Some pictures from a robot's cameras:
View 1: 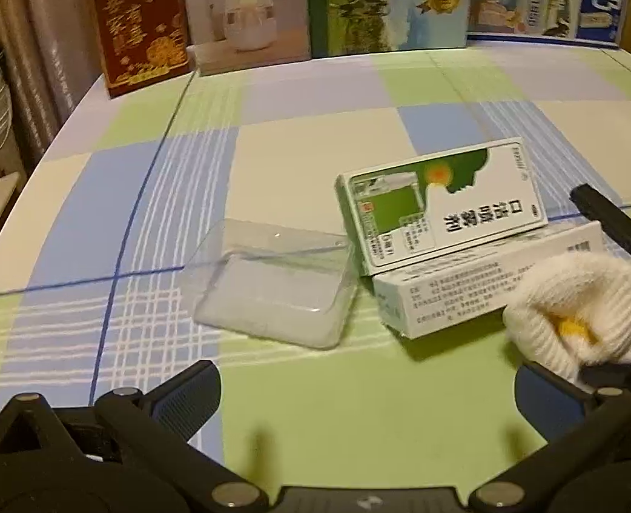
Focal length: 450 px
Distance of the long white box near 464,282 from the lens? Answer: about 20.1 cm
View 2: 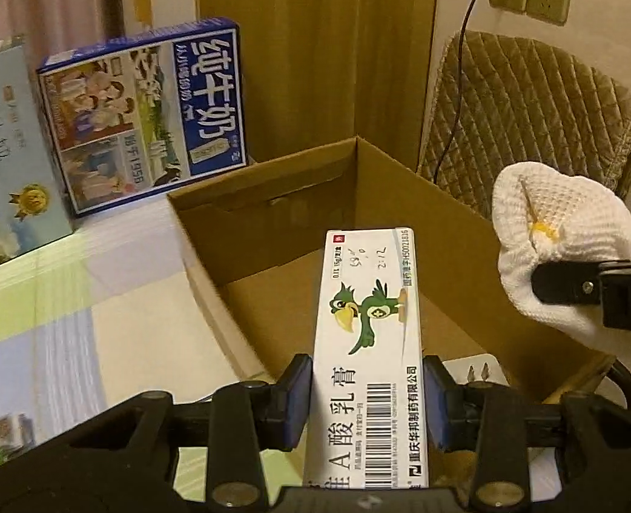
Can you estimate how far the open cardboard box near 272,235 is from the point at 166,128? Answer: about 25.4 cm
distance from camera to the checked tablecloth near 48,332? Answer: about 44.0 cm
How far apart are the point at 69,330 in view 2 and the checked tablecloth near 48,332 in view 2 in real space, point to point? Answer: about 2.8 cm
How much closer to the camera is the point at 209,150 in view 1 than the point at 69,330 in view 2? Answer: 6.9 cm
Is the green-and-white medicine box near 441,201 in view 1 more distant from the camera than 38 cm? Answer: no
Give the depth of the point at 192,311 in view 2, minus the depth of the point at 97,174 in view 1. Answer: 10.2 cm
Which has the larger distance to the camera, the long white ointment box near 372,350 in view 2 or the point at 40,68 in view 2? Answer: the point at 40,68 in view 2
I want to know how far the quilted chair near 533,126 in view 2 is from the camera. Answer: about 68.4 cm
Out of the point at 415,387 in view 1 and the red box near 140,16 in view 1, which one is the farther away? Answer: the red box near 140,16 in view 1
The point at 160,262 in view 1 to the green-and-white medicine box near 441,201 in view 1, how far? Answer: about 17.7 cm
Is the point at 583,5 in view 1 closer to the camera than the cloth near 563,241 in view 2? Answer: no
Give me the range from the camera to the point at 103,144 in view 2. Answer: about 56.6 cm
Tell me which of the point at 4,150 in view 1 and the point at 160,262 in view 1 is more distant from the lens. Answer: the point at 4,150 in view 1
